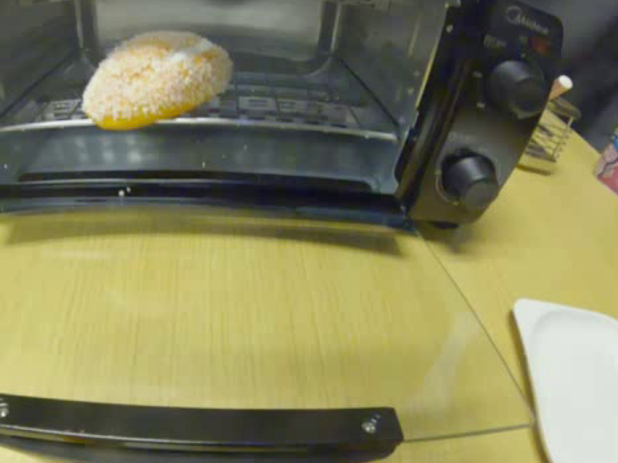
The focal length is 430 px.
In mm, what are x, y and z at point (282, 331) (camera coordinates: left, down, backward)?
(13, 57, -211)

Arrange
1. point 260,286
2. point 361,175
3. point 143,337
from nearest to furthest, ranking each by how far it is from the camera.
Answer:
point 143,337
point 260,286
point 361,175

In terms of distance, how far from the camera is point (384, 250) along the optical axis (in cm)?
27.4

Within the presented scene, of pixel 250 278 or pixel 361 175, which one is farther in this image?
pixel 361 175

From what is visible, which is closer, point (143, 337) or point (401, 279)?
point (143, 337)

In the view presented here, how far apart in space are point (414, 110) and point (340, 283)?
12.1 cm

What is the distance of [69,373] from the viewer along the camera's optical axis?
0.166 m

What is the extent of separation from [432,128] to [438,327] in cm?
12.6

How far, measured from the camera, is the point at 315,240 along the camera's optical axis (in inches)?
10.56

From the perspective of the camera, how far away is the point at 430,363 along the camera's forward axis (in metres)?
0.215

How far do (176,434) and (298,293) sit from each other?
0.126 meters

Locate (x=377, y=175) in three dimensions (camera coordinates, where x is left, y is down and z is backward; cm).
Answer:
(-4.3, -4.1, -26.7)

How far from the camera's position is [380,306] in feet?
0.781

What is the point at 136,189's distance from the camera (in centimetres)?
22.5

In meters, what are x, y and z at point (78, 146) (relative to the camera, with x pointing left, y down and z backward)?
(0.131, -0.065, -0.229)

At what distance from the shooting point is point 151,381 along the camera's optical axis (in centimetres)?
17.4

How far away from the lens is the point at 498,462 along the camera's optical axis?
0.579 ft

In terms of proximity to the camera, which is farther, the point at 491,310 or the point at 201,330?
the point at 491,310

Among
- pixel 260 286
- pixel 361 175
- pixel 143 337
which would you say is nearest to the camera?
pixel 143 337

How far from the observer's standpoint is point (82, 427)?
0.110 metres

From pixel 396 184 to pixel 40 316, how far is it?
218mm

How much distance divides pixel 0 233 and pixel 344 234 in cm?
22.0

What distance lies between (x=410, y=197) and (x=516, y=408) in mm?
153
